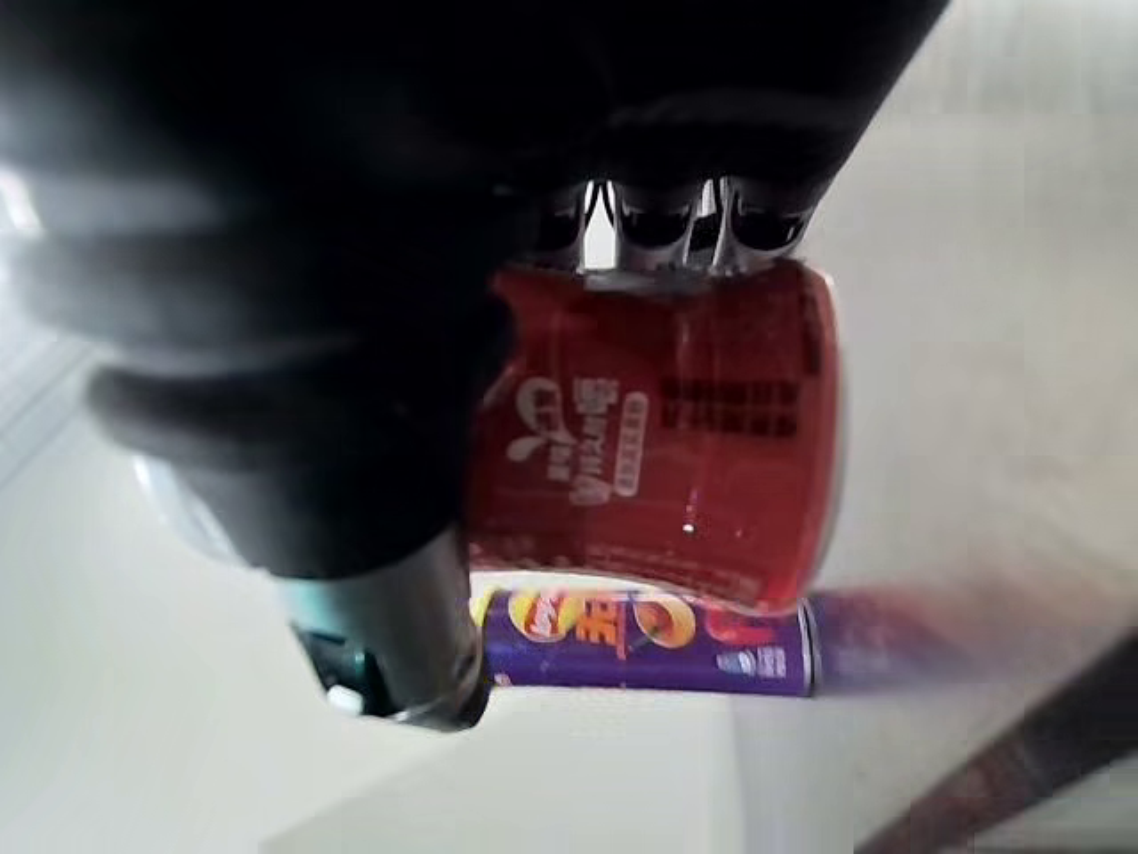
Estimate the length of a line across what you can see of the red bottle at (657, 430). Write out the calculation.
Real size ≈ 5.1 cm
Opposite edges: (643, 579), (671, 283)
Size in pixels = √((671 - 643)² + (579 - 283)²) = 297 px
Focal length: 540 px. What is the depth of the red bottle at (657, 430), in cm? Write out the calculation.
Distance from the camera = focal length × real size / size in pixels = 540 × 5.1 / 297 = 9.3 cm
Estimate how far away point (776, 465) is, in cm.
8.5
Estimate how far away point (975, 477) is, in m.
0.161
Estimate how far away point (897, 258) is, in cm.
21.0
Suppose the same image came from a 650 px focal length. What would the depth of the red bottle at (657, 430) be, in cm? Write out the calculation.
Distance from the camera = focal length × real size / size in pixels = 650 × 5.1 / 297 = 11.2 cm
